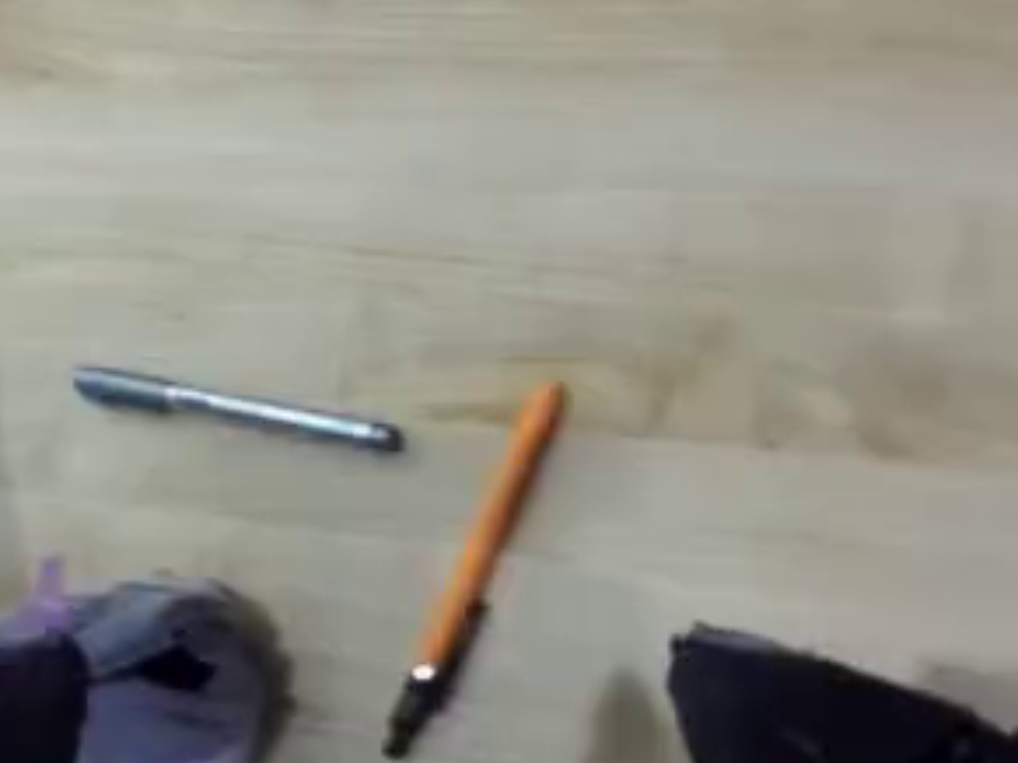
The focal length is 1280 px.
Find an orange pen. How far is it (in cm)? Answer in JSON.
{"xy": [460, 614], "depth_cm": 45.3}
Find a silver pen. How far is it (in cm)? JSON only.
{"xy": [117, 386], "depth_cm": 51.6}
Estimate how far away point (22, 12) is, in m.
0.571
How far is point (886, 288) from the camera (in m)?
0.425
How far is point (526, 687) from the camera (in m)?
0.450
